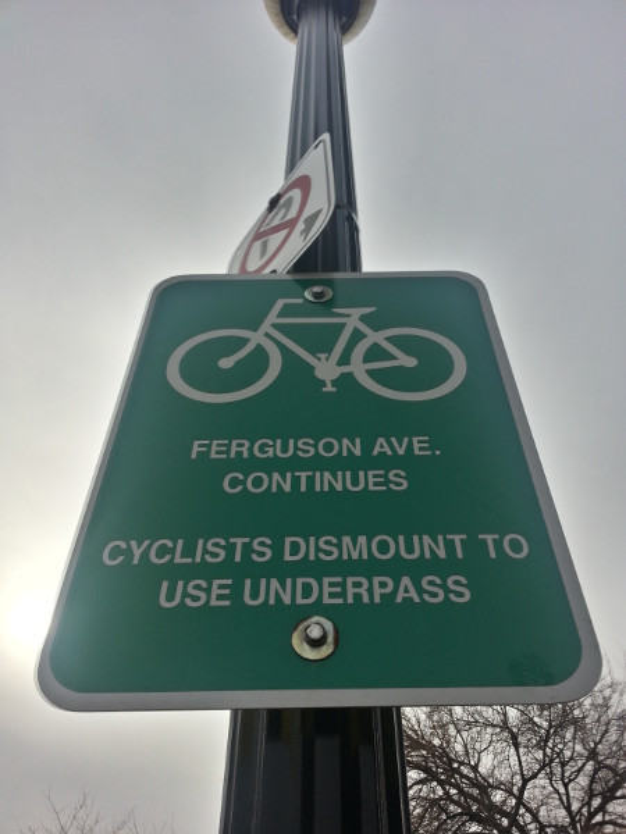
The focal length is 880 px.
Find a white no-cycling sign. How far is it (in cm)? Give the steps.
Pixel: (291, 216)
Endpoints: (249, 274), (330, 141)
Size in pixels = √((330 - 249)² + (274 - 141)²) = 156 px
Actual size ≈ 27.0 cm
Distance from the camera = focal length × actual size / size in pixels = 880 × 27.0 / 156 = 152.3 cm
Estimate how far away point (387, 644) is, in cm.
85.7
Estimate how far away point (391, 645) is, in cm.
85.6
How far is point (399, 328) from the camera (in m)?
1.221
